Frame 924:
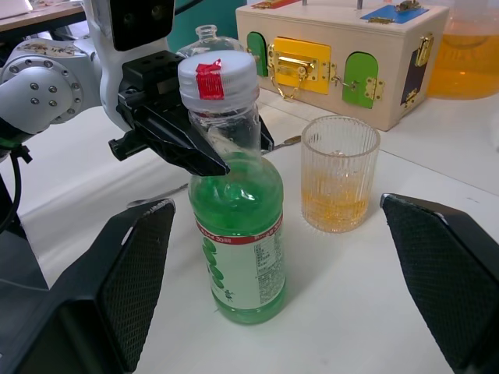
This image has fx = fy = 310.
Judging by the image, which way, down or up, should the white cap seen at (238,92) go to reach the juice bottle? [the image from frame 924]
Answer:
down
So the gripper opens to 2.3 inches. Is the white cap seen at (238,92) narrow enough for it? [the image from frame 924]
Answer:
yes
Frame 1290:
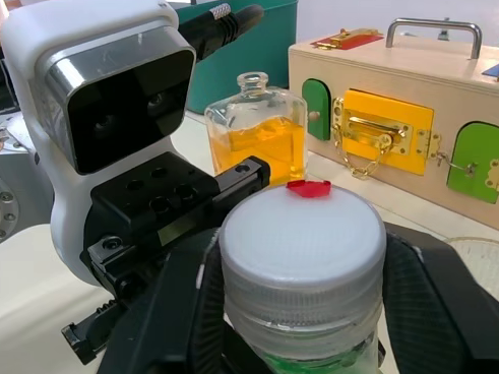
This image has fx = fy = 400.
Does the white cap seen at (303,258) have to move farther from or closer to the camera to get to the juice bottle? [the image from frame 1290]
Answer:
farther
